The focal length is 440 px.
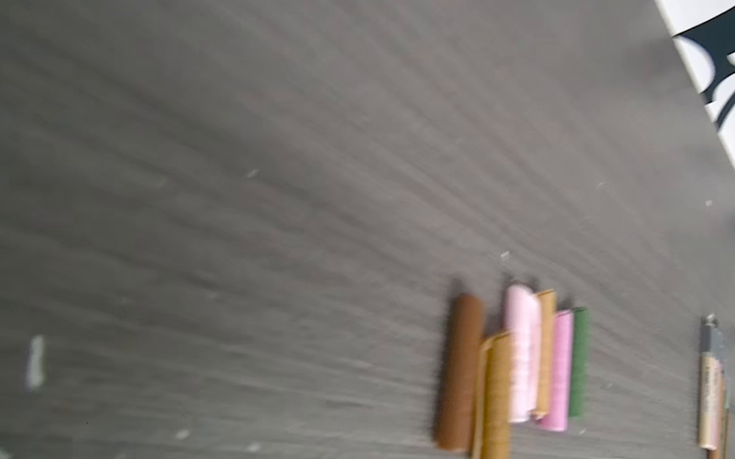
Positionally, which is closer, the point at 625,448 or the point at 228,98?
the point at 228,98

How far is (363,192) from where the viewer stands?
15.9 cm

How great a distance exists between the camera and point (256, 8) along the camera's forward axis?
0.146 metres

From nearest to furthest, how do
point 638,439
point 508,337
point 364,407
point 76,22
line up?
point 76,22
point 364,407
point 508,337
point 638,439

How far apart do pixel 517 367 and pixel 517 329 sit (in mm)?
16

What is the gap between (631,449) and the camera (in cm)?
26.0

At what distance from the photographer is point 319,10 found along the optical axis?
157 millimetres

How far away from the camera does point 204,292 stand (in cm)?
12.9

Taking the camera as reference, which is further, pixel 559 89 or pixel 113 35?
pixel 559 89

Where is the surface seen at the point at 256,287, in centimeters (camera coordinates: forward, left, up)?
(13.6, 2.9, -1.6)

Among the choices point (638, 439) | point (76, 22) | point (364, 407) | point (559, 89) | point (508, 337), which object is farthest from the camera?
point (638, 439)

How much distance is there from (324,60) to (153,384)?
0.328 feet

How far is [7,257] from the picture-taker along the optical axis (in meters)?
0.111

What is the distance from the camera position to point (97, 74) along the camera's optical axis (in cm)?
12.3

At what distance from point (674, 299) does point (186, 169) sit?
374 millimetres

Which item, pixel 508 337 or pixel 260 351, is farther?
pixel 508 337

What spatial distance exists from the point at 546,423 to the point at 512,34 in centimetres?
18.4

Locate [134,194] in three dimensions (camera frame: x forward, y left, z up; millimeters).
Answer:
(124, 52, 7)

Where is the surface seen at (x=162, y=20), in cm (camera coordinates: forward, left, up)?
(13.2, 4.7, 4.8)

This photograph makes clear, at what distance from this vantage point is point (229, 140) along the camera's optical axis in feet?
0.450

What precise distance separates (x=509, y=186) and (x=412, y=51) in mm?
71

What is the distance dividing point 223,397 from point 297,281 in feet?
0.114

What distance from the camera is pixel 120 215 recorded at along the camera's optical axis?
0.122 m
